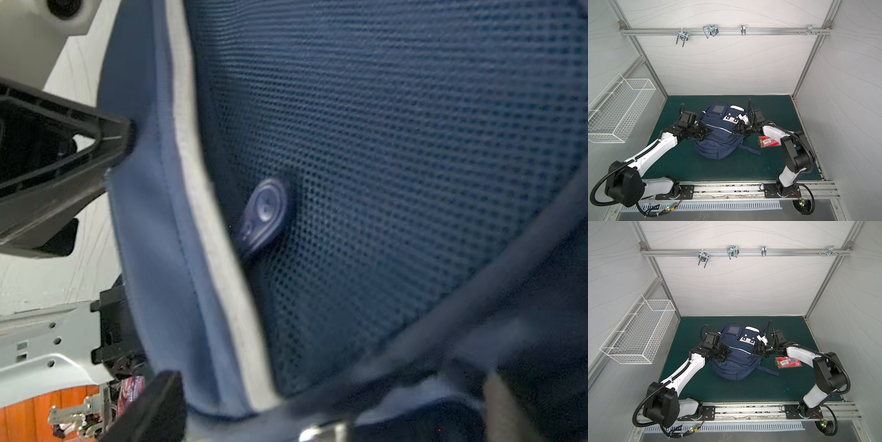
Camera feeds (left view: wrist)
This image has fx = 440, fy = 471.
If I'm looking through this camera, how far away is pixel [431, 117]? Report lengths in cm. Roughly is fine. 9 cm
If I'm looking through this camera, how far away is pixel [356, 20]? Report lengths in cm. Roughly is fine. 11 cm
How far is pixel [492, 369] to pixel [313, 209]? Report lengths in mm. 49 mm
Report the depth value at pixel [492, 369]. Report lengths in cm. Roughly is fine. 9 cm
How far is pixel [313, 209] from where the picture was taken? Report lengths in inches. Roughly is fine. 4 in
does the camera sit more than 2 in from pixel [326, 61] yes
